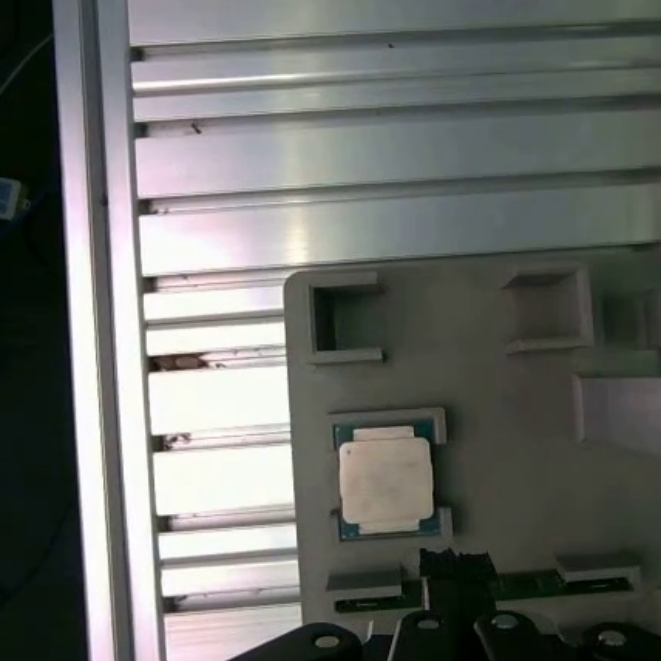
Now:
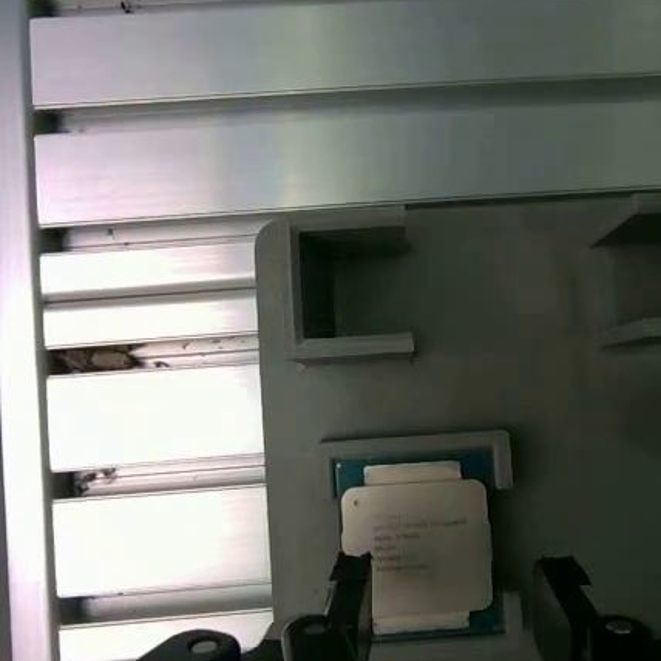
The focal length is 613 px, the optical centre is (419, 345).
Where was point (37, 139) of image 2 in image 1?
[141, 218]
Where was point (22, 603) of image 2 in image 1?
[134, 521]
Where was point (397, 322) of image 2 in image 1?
[375, 338]
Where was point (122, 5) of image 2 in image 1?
[194, 128]
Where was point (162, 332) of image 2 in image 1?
[221, 344]
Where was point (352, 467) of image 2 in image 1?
[346, 429]
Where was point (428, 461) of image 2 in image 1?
[394, 426]
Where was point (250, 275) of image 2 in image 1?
[279, 308]
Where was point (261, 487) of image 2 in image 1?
[287, 445]
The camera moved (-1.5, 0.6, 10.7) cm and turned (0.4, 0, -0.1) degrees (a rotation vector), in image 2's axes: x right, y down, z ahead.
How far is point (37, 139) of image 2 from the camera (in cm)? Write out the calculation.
Match in image 1: (141, 218)
Lens distortion: small
With the camera's turn undone = (141, 218) rotated by (-0.4, 0, 0.1) degrees = (142, 222)
Shift in x = 142 - 37 = 105 px
Pixels from centre = 142 - 419 = -277 px
Depth = (focal length × move right - pixels from centre × move ahead) / shift = (613 × (-1.5) - (-277) × 10.7) / 105 = (-919.5 - (-2963.9)) / 105 = 2044.4 / 105 = 19.5 cm
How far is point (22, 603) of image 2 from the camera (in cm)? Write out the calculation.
Match in image 1: (134, 521)
Lens distortion: too large to triangulate
Depth ≈ 19.2 cm
